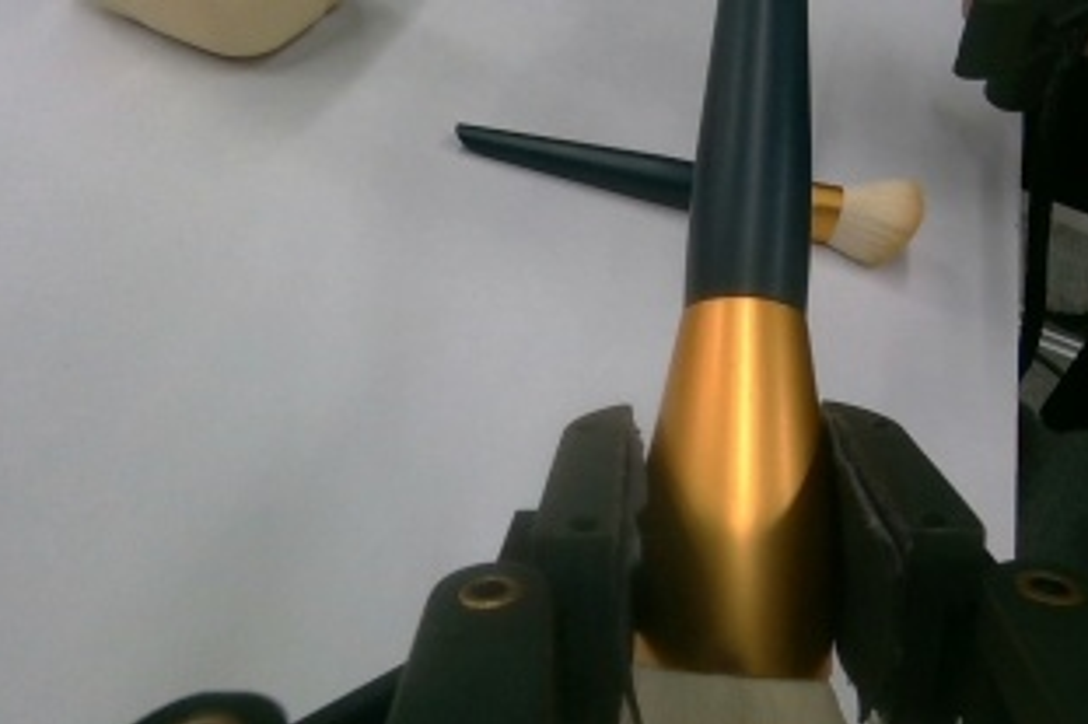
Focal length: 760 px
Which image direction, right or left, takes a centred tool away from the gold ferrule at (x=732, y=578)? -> Left
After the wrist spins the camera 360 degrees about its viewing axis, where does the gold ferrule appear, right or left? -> Right
